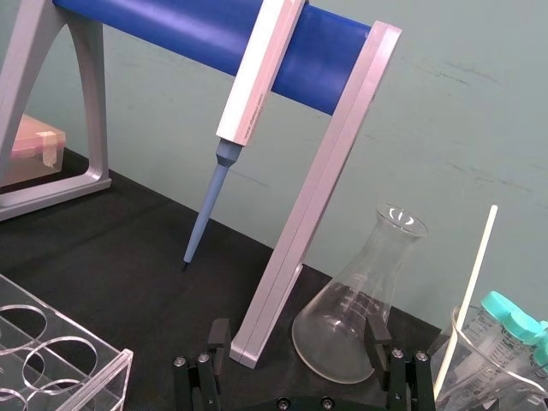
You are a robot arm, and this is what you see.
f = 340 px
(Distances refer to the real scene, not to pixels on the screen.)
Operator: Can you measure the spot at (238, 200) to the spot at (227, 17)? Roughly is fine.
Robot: Close to 51 cm.
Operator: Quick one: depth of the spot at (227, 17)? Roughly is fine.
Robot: I'd say 25 cm.
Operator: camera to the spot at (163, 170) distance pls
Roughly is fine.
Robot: 79 cm or so.
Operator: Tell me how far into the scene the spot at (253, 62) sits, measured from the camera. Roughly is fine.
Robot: Roughly 22 cm from the viewpoint.
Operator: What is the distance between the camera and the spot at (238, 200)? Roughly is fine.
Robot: 74 cm, roughly.
